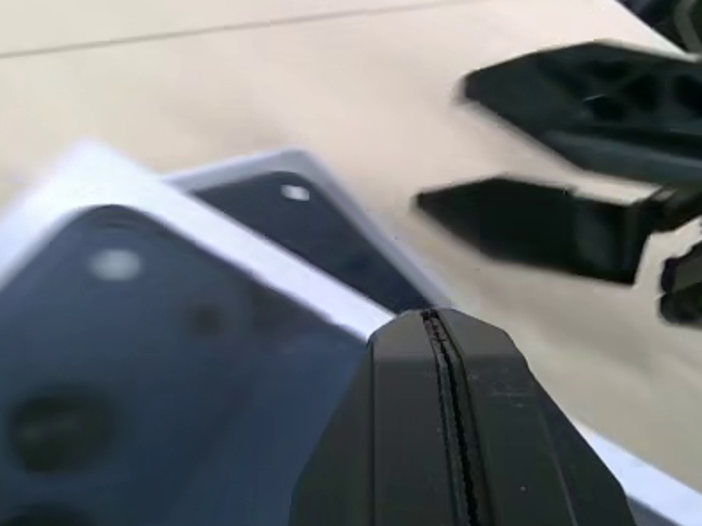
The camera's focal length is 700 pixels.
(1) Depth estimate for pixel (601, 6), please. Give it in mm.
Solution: 544 mm
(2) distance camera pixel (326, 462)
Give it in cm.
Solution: 6.9 cm
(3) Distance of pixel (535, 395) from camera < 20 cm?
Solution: Yes
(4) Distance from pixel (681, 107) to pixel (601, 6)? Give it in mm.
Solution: 462 mm
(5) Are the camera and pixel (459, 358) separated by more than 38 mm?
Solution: Yes
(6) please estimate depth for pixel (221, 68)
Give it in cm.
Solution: 25.3 cm
